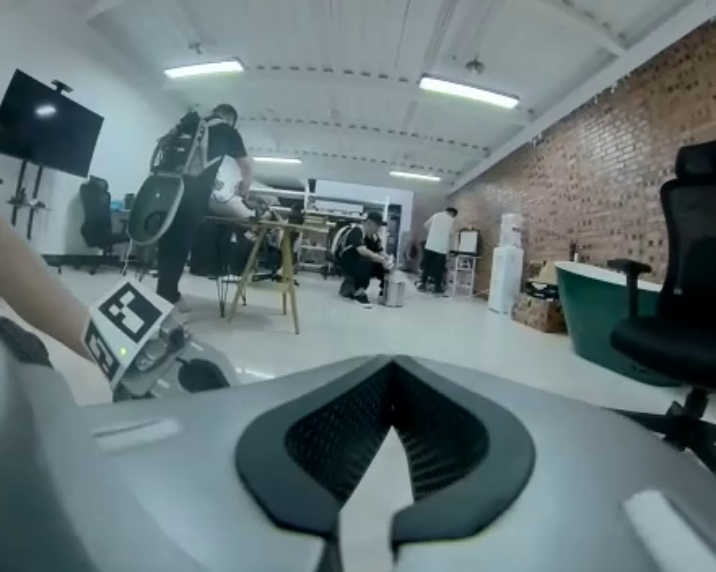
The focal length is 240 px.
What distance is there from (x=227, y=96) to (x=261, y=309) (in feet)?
12.399

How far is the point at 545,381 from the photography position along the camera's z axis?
3.482 ft

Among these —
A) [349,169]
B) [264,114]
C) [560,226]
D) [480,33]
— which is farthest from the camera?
[349,169]

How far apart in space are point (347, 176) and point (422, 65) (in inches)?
137.88

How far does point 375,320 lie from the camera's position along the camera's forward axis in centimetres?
221.9

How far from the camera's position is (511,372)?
47.03 inches

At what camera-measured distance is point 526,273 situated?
273.9 cm

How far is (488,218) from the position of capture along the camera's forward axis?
3.792m

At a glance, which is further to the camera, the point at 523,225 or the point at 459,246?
the point at 459,246

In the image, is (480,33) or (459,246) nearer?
(480,33)

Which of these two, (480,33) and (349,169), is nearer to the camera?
(480,33)

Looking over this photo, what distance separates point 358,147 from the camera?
15.783ft

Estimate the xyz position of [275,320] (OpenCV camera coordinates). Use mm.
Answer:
(-641, 280, 1933)

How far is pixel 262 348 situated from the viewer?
4.538 ft

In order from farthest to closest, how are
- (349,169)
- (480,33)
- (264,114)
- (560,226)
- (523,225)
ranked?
(349,169) → (264,114) → (523,225) → (560,226) → (480,33)

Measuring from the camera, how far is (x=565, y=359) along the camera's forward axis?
1.294m

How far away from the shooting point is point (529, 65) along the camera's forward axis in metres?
1.621

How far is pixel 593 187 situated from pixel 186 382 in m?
2.962

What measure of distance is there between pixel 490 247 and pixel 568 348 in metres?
2.615

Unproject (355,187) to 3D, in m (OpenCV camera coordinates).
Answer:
(-0.100, -2.345, 5.582)

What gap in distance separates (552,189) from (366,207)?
13.387ft

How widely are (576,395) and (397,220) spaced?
514.5 cm

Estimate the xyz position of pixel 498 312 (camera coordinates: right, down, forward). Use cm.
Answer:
(174.4, 38.7, 279.3)
